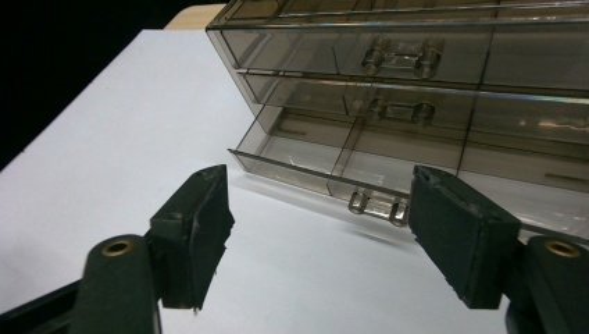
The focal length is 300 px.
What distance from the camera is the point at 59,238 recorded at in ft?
0.899

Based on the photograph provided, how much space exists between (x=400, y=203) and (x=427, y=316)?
6.0 centimetres

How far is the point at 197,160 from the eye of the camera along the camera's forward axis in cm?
27.5

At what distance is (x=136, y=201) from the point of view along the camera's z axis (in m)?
0.270

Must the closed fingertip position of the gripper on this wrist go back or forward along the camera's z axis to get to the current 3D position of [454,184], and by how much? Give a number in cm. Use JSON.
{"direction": "back", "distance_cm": 3.4}

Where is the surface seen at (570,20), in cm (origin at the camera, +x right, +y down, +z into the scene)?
(9.6, -5.1, 10.5)

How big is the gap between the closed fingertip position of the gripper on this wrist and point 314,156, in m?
0.125

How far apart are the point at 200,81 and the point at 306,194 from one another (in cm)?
20.8

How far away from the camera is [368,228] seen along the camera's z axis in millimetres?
192

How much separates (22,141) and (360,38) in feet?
1.609

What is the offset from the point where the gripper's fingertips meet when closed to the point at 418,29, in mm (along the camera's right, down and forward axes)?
(46, -66, 20)

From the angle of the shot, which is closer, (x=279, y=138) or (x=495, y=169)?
(x=495, y=169)

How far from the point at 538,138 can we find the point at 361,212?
0.319ft

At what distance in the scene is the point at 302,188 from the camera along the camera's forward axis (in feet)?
0.734

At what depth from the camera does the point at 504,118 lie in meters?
0.150

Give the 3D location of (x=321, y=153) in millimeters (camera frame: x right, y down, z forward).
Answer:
(21, -10, 236)

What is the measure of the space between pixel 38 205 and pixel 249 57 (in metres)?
0.287

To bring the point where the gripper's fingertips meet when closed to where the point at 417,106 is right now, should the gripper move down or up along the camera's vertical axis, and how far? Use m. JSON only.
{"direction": "up", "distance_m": 0.039}

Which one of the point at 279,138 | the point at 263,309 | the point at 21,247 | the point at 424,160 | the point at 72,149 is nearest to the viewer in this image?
the point at 263,309

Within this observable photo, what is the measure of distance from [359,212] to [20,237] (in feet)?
1.071

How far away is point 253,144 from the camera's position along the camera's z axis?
260 mm

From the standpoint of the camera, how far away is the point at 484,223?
0.202ft

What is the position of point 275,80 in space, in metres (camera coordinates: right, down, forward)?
(-0.012, -0.057, 0.200)

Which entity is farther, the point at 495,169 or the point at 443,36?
the point at 495,169

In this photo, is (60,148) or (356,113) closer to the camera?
(356,113)

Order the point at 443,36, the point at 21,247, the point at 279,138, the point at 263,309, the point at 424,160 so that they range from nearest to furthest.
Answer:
the point at 443,36 → the point at 263,309 → the point at 424,160 → the point at 279,138 → the point at 21,247

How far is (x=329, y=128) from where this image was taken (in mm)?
245
